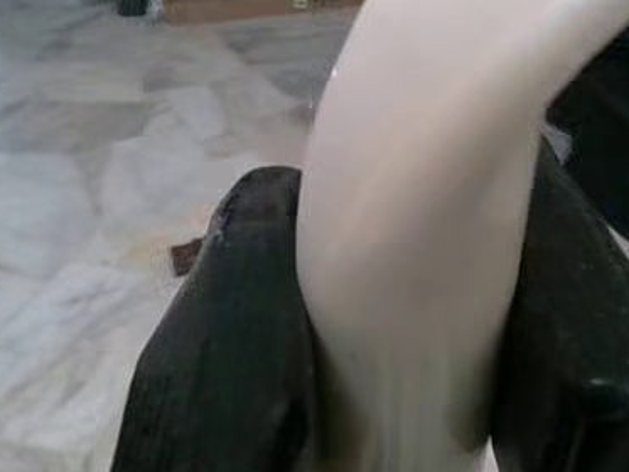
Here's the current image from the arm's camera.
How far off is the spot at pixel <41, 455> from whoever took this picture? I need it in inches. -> Roughly 38.5in.
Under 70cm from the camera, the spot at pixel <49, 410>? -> No.
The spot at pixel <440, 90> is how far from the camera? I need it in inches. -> Roughly 2.9in.
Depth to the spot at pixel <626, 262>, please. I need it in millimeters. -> Roughly 72mm.
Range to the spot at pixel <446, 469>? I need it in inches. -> Roughly 3.1in.
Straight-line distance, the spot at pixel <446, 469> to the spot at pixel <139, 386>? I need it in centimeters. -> Roughly 3.6cm.
